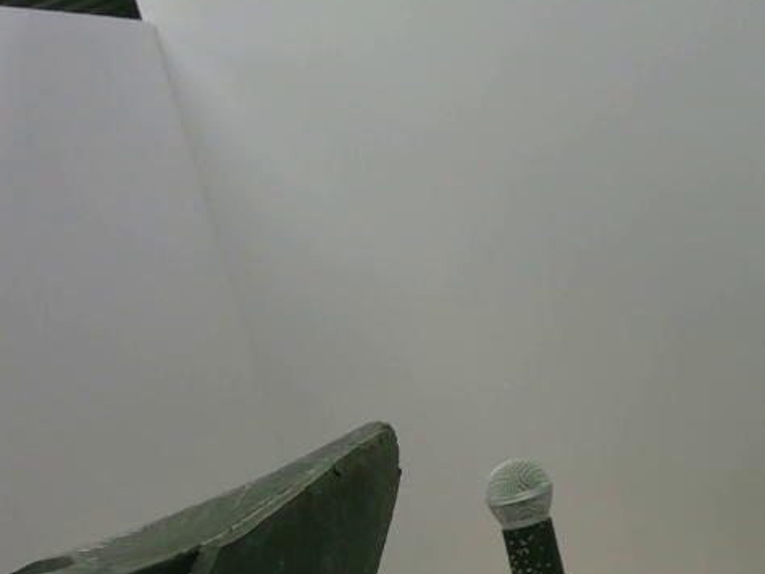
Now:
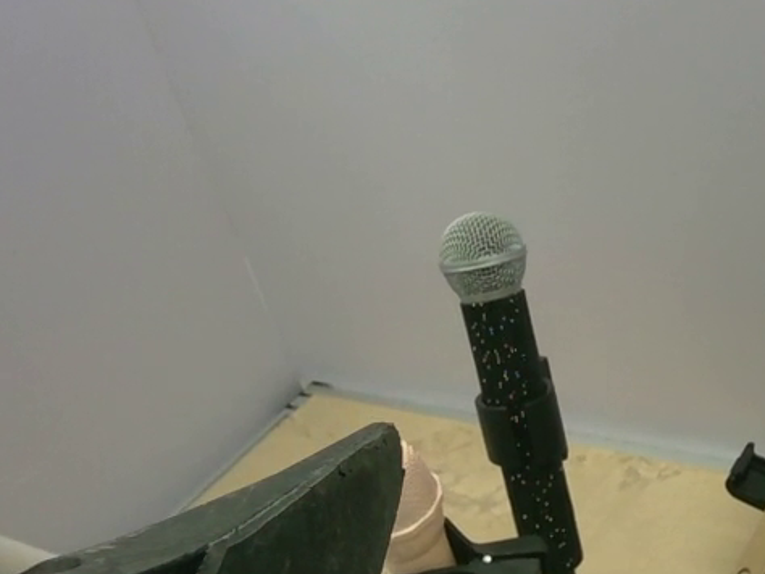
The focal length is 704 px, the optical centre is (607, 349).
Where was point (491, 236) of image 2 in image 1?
[526, 476]
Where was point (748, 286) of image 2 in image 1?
[738, 509]
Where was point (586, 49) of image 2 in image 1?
[592, 328]
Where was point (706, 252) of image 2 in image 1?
[700, 482]
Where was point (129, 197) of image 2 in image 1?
[210, 456]
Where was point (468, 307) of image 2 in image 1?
[508, 532]
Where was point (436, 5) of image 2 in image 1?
[476, 300]
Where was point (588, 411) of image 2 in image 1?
out of view
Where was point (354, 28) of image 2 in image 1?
[410, 318]
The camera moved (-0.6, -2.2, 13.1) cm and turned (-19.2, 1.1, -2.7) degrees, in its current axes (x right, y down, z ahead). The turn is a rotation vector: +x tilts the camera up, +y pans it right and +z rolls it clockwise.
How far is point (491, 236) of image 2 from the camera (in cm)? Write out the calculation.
Match in image 1: (526, 476)
Lens distortion: small
With the camera's turn undone = (526, 476) rotated by (19.2, -1.1, 2.7) degrees = (512, 234)
Parallax in x = 512 - 491 = 21 px
Pixels from centre = 512 - 607 = -95 px
Depth = (focal length × move right - pixels from centre × move ahead) / parallax = (704 × (-0.6) - (-95) × 13.1) / 21 = (-422.4 - (-1244.5)) / 21 = 822.1 / 21 = 39.1 cm
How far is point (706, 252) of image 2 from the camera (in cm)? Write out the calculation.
Match in image 1: (700, 482)
Lens distortion: small
With the camera's turn undone = (700, 482) rotated by (19.2, -1.1, 2.7) degrees = (685, 248)
Parallax in x = 685 - 706 = -21 px
Pixels from centre = 685 - 607 = 78 px
Depth = (focal length × move right - pixels from centre × move ahead) / parallax = (704 × (-0.6) - 78 × 13.1) / (-21) = (-422.4 - 1021.8) / (-21) = -1444.2 / (-21) = 68.8 cm
